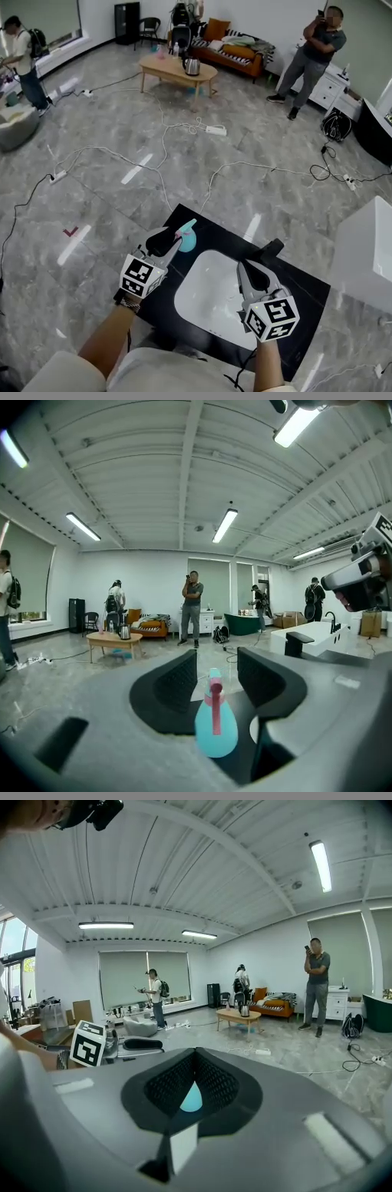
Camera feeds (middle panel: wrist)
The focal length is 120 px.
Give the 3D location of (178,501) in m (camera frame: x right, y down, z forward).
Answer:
(-0.391, -1.767, 1.828)

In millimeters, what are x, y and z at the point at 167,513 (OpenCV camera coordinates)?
(-659, -1746, 2169)

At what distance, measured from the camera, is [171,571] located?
12.164ft

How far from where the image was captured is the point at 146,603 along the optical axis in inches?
139.21

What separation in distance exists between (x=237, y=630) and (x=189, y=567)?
2.553m

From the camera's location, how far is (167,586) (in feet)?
12.003

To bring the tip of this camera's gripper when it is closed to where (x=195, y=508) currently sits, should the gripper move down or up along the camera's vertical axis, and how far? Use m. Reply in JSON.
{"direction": "up", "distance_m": 1.806}

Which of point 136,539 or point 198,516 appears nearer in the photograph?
point 198,516

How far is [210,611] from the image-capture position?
3.275m

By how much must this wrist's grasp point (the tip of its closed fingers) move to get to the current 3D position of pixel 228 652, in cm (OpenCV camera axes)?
(62.1, 111.7, 207.2)

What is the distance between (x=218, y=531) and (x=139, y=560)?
2.651 meters

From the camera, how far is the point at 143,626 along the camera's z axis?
112.47 inches

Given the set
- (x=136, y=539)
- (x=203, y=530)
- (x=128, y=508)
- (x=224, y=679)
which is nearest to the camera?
(x=224, y=679)

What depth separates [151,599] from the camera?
11.695 ft

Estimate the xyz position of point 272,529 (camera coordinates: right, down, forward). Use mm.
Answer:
(1938, -1740, 2334)

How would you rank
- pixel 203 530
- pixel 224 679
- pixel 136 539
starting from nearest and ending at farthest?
pixel 224 679 → pixel 203 530 → pixel 136 539

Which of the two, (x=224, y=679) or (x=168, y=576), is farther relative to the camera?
(x=168, y=576)

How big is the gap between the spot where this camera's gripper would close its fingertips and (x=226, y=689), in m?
1.480

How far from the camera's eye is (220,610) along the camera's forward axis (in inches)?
157.15

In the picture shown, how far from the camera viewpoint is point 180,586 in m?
3.719

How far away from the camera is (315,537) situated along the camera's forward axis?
2.051 m

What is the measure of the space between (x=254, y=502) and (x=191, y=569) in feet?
8.848

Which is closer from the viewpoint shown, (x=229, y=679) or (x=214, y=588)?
(x=229, y=679)

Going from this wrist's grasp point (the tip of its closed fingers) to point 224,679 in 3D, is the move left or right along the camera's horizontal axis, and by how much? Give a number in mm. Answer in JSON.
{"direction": "right", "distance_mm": 324}

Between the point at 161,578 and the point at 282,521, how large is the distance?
367.5cm

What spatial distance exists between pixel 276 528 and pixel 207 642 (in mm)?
3457

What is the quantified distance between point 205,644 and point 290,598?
4.622m
